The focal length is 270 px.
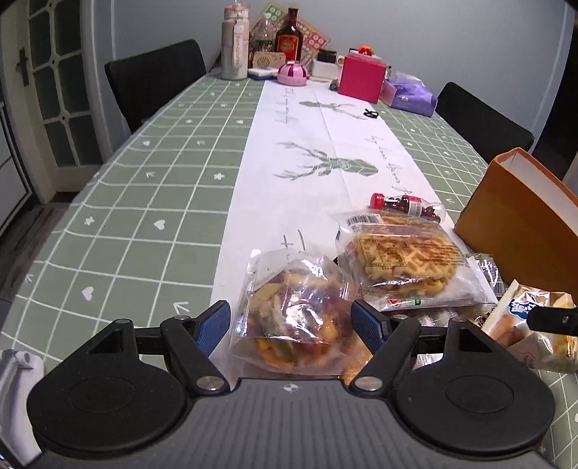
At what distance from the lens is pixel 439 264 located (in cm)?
17.4

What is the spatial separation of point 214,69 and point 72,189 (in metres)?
1.328

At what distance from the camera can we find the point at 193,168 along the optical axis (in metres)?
0.337

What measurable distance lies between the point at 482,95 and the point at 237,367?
4.408 feet

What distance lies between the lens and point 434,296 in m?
0.179

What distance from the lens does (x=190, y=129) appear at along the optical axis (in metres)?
0.422

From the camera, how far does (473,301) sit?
0.596 ft

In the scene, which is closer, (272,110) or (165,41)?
(272,110)

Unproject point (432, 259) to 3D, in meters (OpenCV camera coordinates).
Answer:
(0.103, 0.014, 0.176)

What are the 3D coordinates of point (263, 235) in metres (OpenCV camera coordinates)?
(-0.026, -0.005, 0.267)

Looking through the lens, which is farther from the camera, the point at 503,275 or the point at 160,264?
the point at 503,275

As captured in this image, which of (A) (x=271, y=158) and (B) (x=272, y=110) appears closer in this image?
(A) (x=271, y=158)

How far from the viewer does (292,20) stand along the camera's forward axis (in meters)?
0.698

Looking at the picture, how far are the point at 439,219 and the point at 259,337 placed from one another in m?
0.269

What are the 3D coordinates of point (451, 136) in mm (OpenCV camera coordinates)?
(433, -281, 593)

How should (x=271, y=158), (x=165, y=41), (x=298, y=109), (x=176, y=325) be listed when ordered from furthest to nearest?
(x=165, y=41) > (x=298, y=109) > (x=271, y=158) > (x=176, y=325)

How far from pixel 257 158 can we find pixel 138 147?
0.201 meters

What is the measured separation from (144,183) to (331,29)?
87.3 centimetres

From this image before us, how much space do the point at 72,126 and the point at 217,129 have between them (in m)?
1.296

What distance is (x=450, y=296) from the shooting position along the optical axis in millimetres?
180

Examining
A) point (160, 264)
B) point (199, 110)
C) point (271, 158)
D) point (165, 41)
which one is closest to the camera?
point (160, 264)

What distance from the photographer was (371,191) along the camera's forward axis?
34.4 cm

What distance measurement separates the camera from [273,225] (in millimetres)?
277
